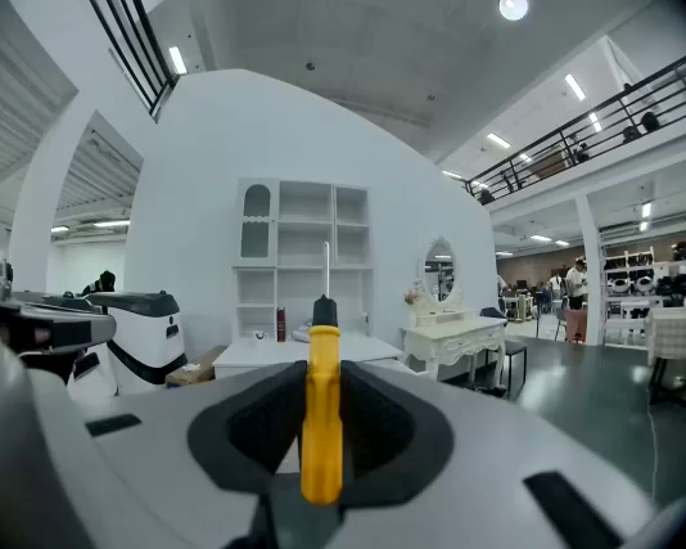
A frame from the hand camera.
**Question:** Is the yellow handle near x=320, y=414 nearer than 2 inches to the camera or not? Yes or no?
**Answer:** no

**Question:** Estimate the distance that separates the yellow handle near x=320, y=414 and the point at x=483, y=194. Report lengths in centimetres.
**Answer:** about 635 centimetres

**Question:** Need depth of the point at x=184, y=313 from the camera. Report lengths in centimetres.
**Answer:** about 126 centimetres

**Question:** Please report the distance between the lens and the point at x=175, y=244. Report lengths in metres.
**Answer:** about 1.24 metres

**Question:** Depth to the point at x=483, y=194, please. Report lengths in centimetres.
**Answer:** about 456 centimetres

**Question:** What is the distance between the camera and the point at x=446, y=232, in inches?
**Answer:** about 79 inches

